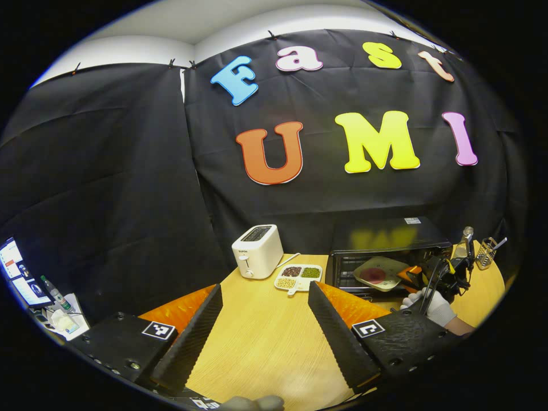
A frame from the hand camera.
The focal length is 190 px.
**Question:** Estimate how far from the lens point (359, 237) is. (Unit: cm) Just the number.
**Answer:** 42.8

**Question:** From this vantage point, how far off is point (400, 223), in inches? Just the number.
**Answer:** 17.6

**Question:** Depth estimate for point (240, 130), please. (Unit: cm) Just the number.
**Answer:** 78.0

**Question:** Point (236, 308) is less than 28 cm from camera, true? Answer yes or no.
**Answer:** No.

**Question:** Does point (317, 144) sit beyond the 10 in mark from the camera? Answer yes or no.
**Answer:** Yes.

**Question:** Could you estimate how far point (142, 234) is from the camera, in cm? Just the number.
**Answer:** 62.9

